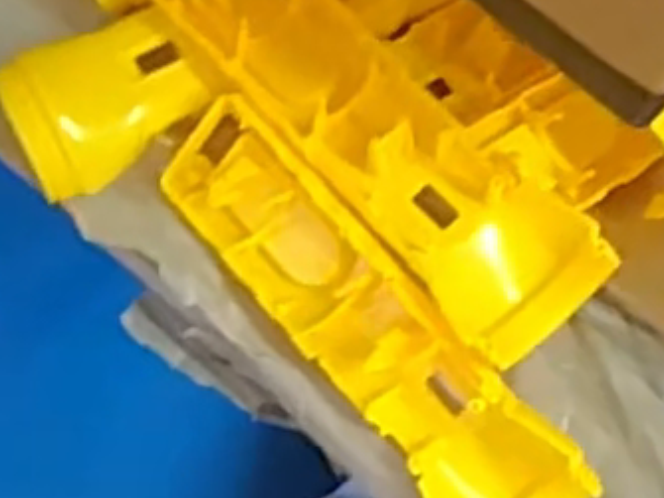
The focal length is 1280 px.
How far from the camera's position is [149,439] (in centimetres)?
135.2

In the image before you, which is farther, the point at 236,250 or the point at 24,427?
the point at 24,427

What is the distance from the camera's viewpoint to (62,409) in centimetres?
132.0

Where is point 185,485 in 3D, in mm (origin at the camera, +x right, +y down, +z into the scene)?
(-158, 254, 1361)

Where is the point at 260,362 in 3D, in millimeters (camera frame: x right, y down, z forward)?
(-23, 37, 415)

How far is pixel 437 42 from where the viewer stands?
435 mm

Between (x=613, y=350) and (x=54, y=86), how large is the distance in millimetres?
198

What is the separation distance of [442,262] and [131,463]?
1030mm

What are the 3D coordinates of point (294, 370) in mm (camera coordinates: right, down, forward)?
(-12, 39, 407)

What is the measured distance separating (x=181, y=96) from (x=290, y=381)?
0.099 metres

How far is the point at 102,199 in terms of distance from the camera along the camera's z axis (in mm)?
414

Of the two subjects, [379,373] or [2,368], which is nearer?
[379,373]

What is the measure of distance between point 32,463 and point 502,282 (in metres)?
1.024

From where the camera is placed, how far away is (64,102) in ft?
1.320

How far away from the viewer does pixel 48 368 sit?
131.3cm

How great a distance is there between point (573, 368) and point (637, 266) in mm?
43

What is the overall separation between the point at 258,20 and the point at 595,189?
0.399 feet

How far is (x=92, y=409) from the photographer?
4.379 feet

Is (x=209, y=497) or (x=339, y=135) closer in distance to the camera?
(x=339, y=135)

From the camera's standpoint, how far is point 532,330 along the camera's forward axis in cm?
37.8
